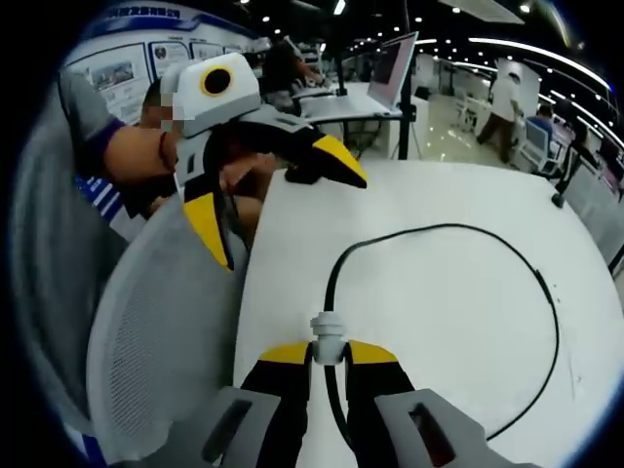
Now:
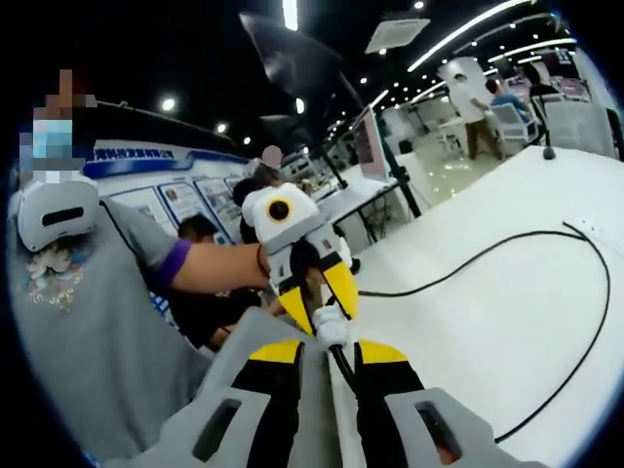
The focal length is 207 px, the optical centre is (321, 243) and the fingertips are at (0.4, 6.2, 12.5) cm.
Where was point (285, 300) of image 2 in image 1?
[190, 208]
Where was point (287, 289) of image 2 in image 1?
[196, 193]
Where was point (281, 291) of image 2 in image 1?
[187, 194]
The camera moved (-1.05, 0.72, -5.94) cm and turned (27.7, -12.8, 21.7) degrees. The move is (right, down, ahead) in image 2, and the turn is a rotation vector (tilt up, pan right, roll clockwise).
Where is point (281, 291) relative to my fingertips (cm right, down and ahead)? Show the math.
In image 1: (187, 194)
Lens distortion: too large to triangulate
Depth ≈ 20.4 cm
Right of the camera ≈ -4.1 cm
Down from the camera ≈ 4.8 cm
Offset = (right, down, depth) − fingertips = (-4.1, 4.8, 20.4) − (0.4, 6.2, 12.5) = (-4.5, -1.4, 7.9) cm
Would the fingertips close on that exact spot? no
